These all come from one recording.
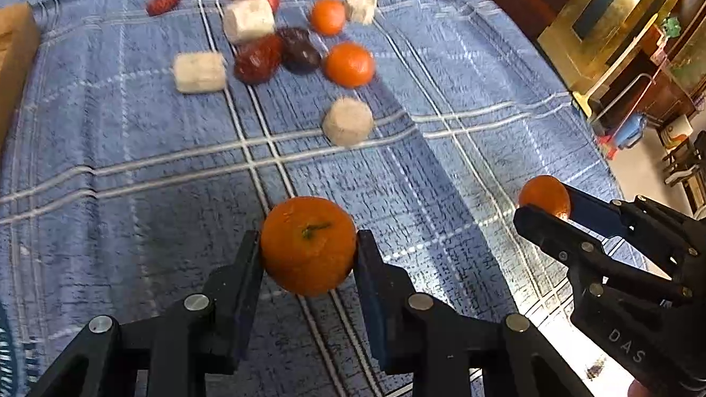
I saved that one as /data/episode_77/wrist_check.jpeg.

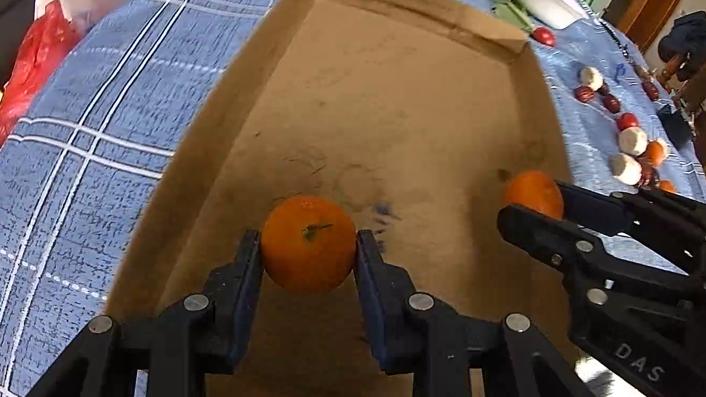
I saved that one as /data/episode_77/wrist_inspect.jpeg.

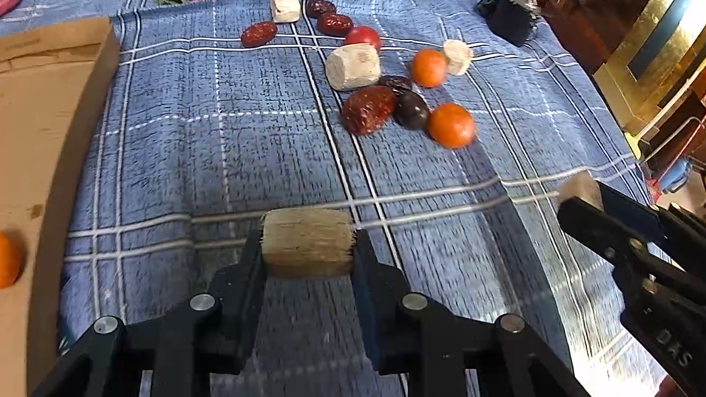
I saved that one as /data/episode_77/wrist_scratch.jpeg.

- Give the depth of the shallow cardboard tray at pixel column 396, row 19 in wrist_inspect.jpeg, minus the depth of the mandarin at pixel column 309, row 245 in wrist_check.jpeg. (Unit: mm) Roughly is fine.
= 169
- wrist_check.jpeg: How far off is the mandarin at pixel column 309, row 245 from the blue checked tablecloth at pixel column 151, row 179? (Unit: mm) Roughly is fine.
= 107
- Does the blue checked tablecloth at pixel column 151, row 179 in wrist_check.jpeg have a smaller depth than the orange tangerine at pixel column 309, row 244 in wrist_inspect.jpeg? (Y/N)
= N
